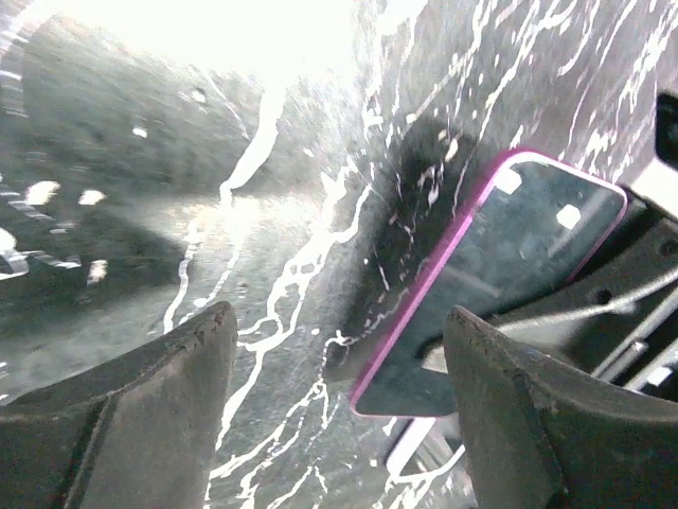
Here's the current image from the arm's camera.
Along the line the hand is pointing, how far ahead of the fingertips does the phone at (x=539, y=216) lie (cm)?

4.6 cm

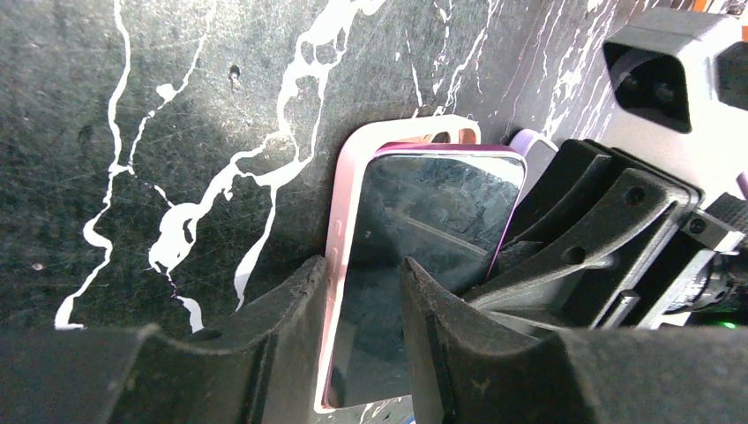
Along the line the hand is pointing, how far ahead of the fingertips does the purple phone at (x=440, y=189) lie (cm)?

1.9 cm

